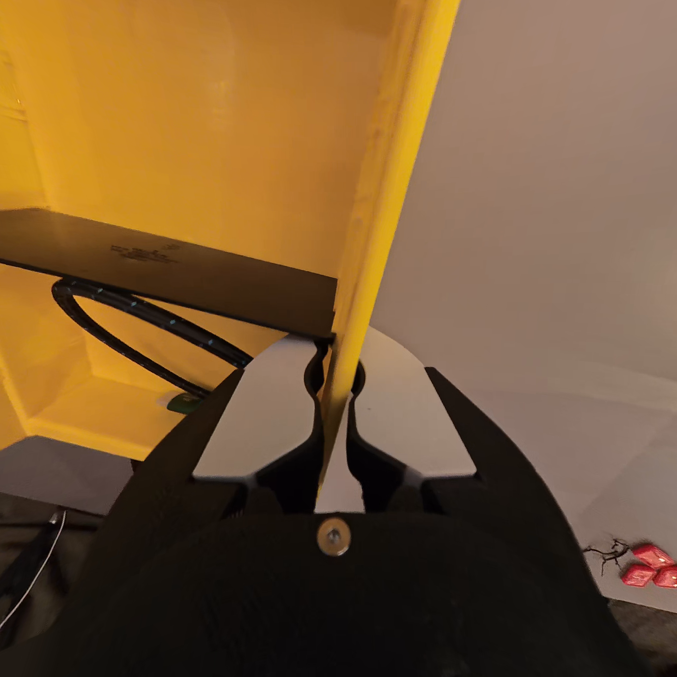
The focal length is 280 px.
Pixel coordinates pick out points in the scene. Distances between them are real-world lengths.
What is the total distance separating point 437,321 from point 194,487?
15.7 centimetres

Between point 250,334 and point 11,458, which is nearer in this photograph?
point 250,334

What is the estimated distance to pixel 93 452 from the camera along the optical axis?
0.291 m

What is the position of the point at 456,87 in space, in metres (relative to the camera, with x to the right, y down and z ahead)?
(0.053, -0.112, 0.127)

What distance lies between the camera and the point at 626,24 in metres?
0.112

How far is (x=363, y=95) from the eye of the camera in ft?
0.430

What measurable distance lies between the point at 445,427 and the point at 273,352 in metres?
0.062

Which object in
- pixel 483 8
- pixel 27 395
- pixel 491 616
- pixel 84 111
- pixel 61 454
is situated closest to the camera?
pixel 491 616

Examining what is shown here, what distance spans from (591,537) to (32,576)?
0.645 meters

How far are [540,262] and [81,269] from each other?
22.0cm

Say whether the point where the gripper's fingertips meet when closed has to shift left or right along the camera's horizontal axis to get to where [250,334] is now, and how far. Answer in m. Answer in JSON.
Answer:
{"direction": "left", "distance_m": 0.058}

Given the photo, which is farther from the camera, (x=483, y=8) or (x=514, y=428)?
(x=514, y=428)

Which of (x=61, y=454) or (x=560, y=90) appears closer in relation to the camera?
(x=560, y=90)

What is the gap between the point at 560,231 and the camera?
0.487 ft

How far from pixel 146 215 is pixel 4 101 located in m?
0.076

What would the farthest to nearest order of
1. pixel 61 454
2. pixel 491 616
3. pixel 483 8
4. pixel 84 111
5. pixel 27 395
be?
pixel 61 454 → pixel 27 395 → pixel 84 111 → pixel 483 8 → pixel 491 616

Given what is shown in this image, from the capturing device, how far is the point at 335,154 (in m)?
0.143

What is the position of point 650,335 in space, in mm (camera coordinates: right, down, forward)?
(184, -2, 168)

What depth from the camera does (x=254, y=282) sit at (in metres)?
0.139

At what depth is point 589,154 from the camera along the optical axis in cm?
13.2

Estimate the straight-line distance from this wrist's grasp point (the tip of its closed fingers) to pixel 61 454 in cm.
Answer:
35.2

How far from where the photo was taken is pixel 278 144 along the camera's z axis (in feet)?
0.473

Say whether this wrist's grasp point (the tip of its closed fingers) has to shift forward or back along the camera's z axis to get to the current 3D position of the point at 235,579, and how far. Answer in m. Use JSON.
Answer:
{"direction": "back", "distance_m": 0.100}

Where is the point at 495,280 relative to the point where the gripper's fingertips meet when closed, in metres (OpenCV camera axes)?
(0.092, -0.027, 0.019)

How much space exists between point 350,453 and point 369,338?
0.049 m

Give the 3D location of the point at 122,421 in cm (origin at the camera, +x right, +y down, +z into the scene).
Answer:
(-16.0, 6.1, 21.0)

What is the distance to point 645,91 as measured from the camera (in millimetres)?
120
